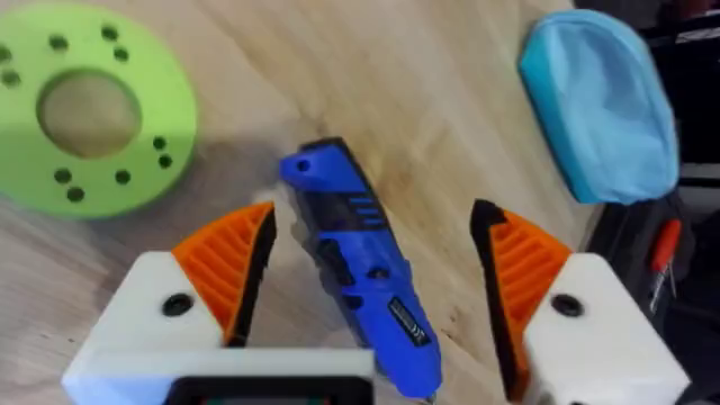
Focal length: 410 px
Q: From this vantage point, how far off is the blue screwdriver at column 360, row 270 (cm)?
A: The blue screwdriver at column 360, row 270 lies at roughly 25.0 cm from the camera.
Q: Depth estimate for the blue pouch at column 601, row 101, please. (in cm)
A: The camera is separated from the blue pouch at column 601, row 101 by 37.8 cm.
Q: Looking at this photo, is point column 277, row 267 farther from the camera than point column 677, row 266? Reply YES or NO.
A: NO
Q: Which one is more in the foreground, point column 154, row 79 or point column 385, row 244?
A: In the depth comparison of point column 154, row 79 and point column 385, row 244, the closer one is point column 154, row 79.
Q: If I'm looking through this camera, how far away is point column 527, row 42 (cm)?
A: The distance between the lens and point column 527, row 42 is 39.0 cm.
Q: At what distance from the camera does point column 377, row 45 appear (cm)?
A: Seen from the camera, point column 377, row 45 lies at a depth of 28.3 cm.
